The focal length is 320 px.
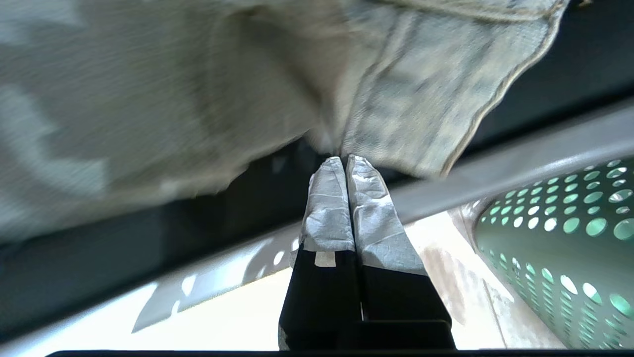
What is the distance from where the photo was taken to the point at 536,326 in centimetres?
54.2

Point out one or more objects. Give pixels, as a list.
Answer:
- green perforated laundry basket (569, 238)
- faded grey-beige garment (405, 89)

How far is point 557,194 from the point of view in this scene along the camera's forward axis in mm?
380

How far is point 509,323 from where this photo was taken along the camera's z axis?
0.54 meters

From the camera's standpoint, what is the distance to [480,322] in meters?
0.53
